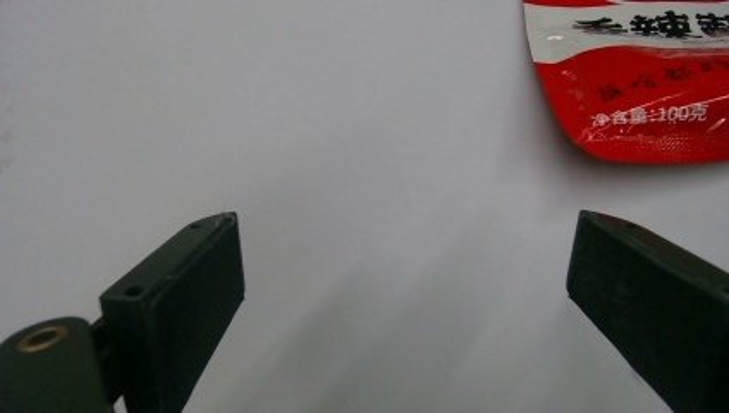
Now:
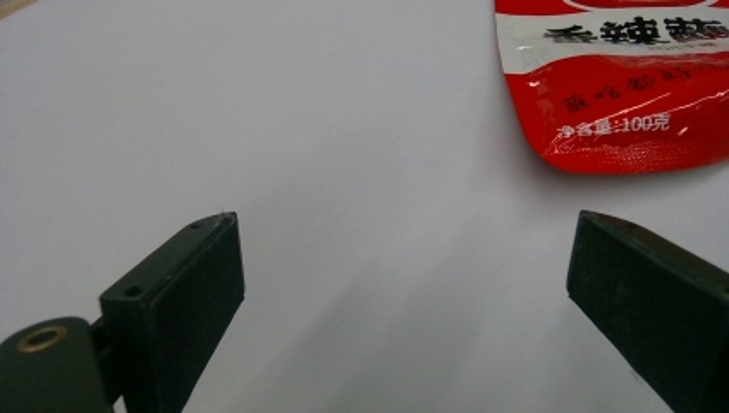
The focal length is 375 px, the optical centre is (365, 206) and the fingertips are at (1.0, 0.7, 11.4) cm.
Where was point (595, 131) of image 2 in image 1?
[631, 119]
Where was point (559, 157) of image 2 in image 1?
[593, 145]
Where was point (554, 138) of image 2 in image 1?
[587, 126]
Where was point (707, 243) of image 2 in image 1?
out of view
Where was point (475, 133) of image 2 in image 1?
[503, 120]
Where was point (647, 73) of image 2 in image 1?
[684, 63]
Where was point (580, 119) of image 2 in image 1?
[615, 107]
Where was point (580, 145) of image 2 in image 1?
[614, 133]
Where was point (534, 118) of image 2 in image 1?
[566, 105]
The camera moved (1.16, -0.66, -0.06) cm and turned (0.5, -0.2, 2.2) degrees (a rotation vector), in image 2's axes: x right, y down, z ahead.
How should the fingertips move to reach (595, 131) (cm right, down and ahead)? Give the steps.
Match in image 1: (631, 119)
Lens distortion: small
Without the rotation = (631, 119) rotated by (-0.5, 0.2, -2.2) degrees = (629, 112)
Shift in x = 629 - 595 = 34 px
Pixels from centre = 629 - 365 = 264 px
Depth = (focal length · move right - pixels from centre · move ahead) / shift = (375 · 1.16 - 264 · (-0.06)) / 34 = (435 - (-15.84)) / 34 = 450.84 / 34 = 13.3 cm
Right of the camera = (x - centre x) · depth / focal length = (595 - 365) · 13.3 / 375 = 8.2 cm
Down from the camera = (y - centre y) · depth / focal length = (131 - 206) · 13.3 / 375 = -2.7 cm
From the fingertips = (right, down, depth) - fingertips = (8.2, -2.7, 13.3) - (1.0, 0.7, 11.4) = (7.2, -3.4, 1.9) cm
Would the fingertips close on that exact spot? no
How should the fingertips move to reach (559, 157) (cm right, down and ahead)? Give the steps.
Match in image 1: (593, 145)
Lens distortion: small
Without the rotation = (593, 145) rotated by (-0.5, 0.2, -2.2) degrees = (592, 139)
Shift in x = 592 - 559 = 33 px
Pixels from centre = 592 - 365 = 227 px
Depth = (focal length · move right - pixels from centre · move ahead) / shift = (375 · 1.16 - 227 · (-0.06)) / 33 = (435 - (-13.62)) / 33 = 448.62 / 33 = 13.6 cm
Right of the camera = (x - centre x) · depth / focal length = (559 - 365) · 13.6 / 375 = 7.0 cm
Down from the camera = (y - centre y) · depth / focal length = (157 - 206) · 13.6 / 375 = -1.8 cm
From the fingertips = (right, down, depth) - fingertips = (7.0, -1.8, 13.6) - (1.0, 0.7, 11.4) = (6.0, -2.5, 2.2) cm
Would the fingertips close on that exact spot? no
